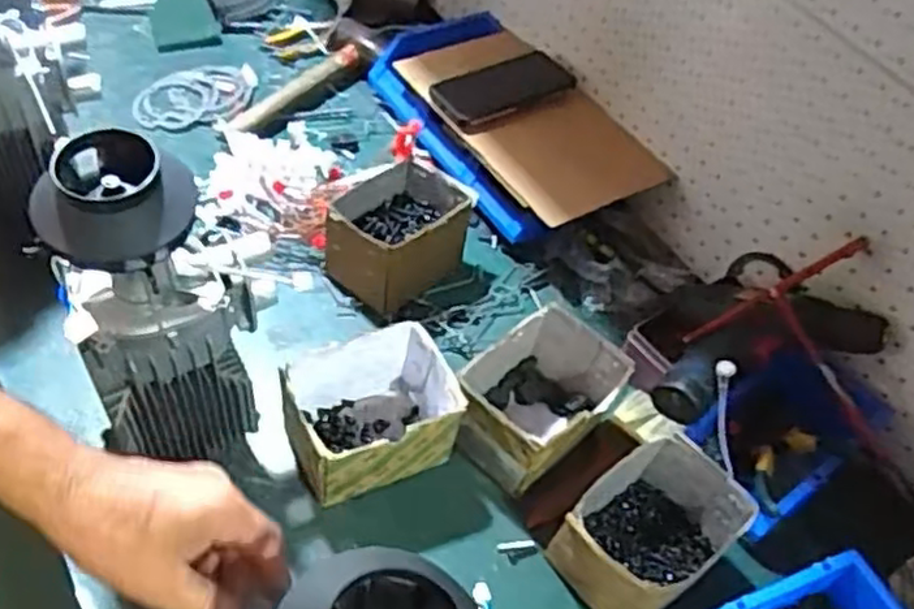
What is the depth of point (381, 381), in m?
0.730
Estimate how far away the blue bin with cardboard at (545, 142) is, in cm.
101.3
